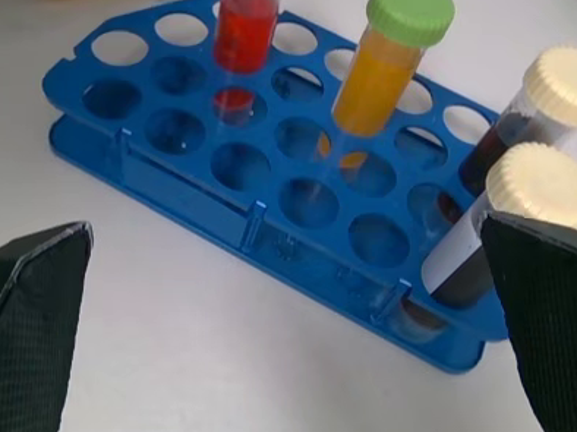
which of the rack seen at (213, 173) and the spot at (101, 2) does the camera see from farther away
It's the spot at (101, 2).
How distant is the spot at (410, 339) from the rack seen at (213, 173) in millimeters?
About 121 millimeters apart.
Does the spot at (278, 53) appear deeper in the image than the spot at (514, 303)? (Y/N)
Y
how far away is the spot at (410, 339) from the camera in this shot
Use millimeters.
Depth: 281 millimeters.
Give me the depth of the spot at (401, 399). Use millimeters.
Around 272 millimeters.
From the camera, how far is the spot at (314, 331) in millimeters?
Depth: 279 millimeters.
